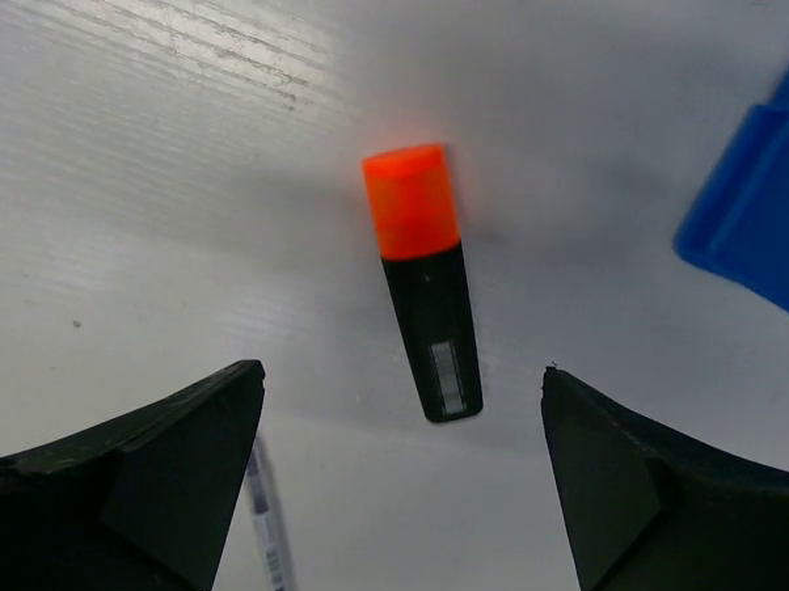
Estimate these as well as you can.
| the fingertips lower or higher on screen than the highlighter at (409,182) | lower |
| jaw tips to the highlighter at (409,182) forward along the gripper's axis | 2.0 inches |
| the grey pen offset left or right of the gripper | 2.4 inches left |
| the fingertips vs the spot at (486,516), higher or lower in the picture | higher |
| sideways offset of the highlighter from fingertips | 0.1 inches right |
